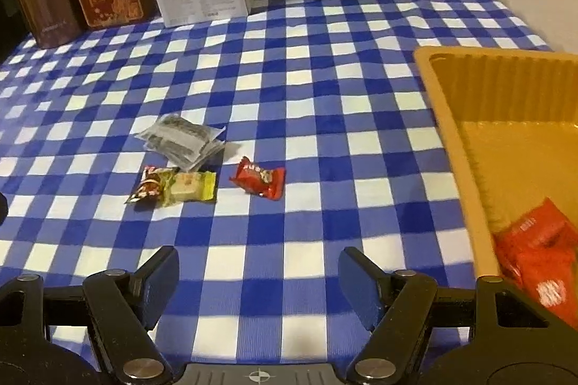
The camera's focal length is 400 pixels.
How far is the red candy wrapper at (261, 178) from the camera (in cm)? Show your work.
Real span ≈ 4.0 cm
Endpoints: (235, 171), (283, 185)
Apparent span = √((283 − 235)² + (185 − 171)²) = 50 px
Distance from the camera = focal length × real span / apparent span = 400 × 4.0 / 50 = 32.0 cm
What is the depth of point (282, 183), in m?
0.320
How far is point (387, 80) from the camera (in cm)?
40.3
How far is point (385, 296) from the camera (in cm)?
9.0
